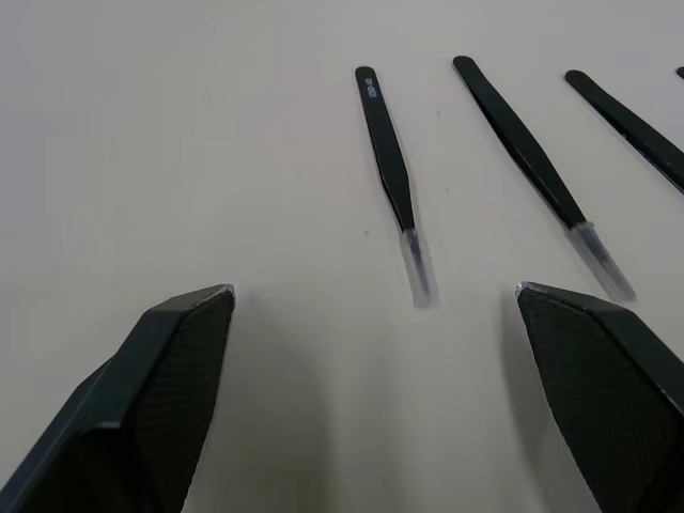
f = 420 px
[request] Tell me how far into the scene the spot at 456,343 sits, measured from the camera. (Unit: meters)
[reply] 0.101 m.
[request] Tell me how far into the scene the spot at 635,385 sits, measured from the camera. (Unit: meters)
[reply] 0.062 m.
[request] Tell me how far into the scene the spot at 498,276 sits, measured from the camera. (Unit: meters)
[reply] 0.111 m.
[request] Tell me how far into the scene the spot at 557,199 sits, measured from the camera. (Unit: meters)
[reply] 0.123 m.
